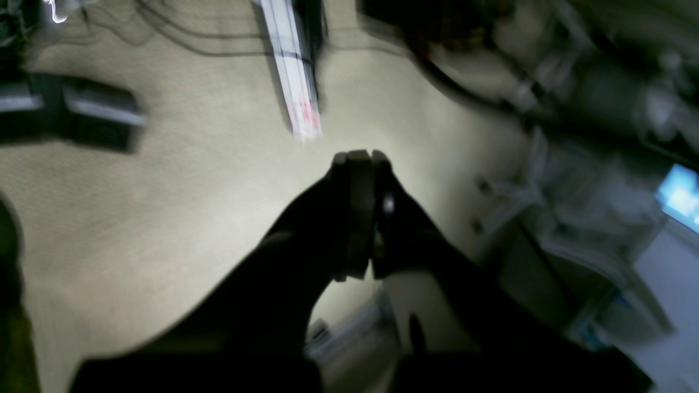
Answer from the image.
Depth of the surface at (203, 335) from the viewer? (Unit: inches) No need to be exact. About 2 inches
